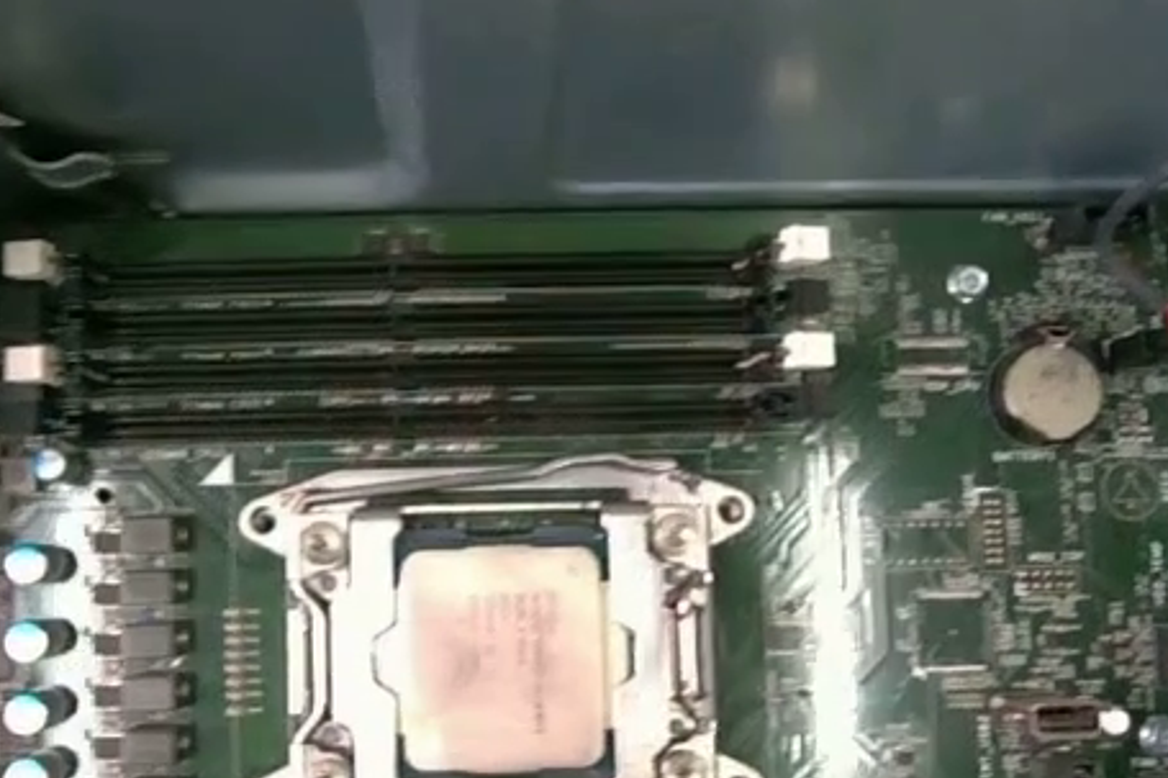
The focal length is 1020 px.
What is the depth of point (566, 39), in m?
0.149
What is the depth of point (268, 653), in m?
0.202
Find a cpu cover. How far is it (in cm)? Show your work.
Position in the image: (337, 638)
Opposite edges: (292, 661), (713, 649)
Size in pixels = sqrt((713 - 292)**2 + (661 - 649)**2) = 421 px
True size ~ 8.2 cm
Distance = focal length * true size / size in pixels = 1020 * 8.2 / 421 = 19.9 cm
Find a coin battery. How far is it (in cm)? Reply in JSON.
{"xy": [1048, 389], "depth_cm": 20.4}
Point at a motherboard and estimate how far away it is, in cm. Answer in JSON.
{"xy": [951, 638], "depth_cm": 20.7}
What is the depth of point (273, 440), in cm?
20.5
